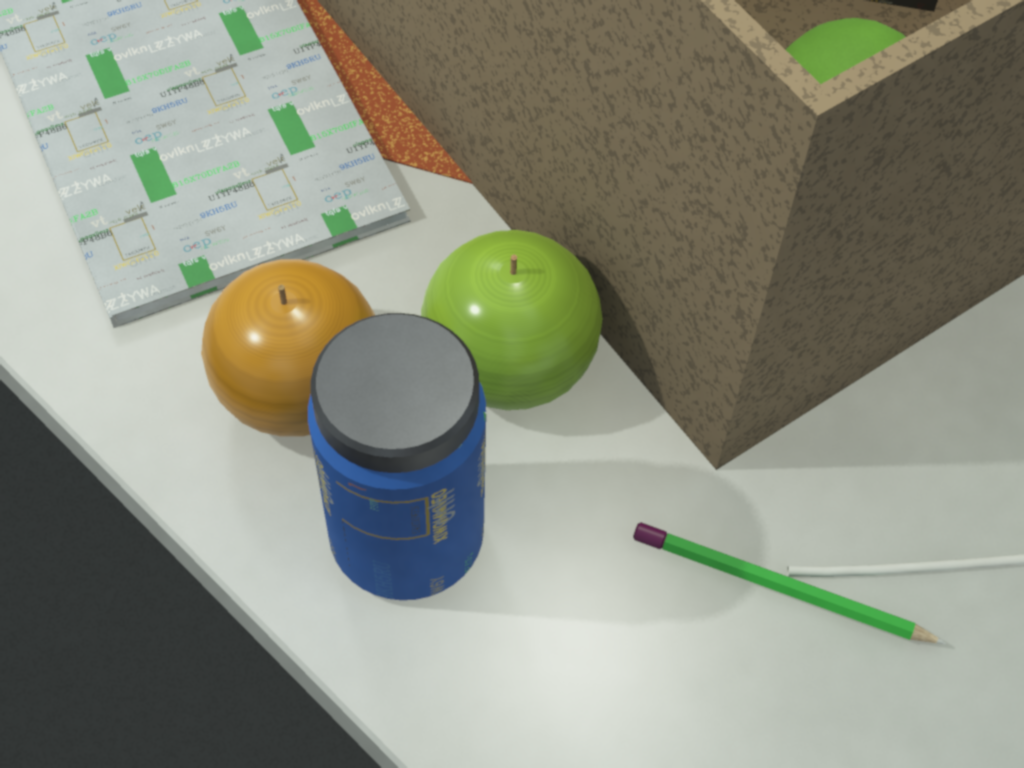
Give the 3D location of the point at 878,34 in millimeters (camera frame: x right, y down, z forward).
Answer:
(155, -148, 670)

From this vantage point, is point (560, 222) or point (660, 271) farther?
point (560, 222)

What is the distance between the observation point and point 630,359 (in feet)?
2.190

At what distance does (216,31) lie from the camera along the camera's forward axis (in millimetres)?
754

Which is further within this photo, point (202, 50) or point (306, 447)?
point (202, 50)

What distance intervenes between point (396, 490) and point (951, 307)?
0.910 feet

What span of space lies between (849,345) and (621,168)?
0.123 meters

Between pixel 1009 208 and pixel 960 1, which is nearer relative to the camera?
pixel 1009 208

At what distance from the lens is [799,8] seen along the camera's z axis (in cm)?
78.0

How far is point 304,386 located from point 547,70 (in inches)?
5.96

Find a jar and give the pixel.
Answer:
(400,454)

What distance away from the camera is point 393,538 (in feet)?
1.845

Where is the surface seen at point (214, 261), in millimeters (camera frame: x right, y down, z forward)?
(-129, -53, 685)

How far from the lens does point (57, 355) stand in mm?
670

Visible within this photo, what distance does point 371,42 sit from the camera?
742mm

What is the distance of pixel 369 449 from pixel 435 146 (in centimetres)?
25.3

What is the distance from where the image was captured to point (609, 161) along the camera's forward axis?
1.939 feet

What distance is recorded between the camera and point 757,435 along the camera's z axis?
64.7 centimetres
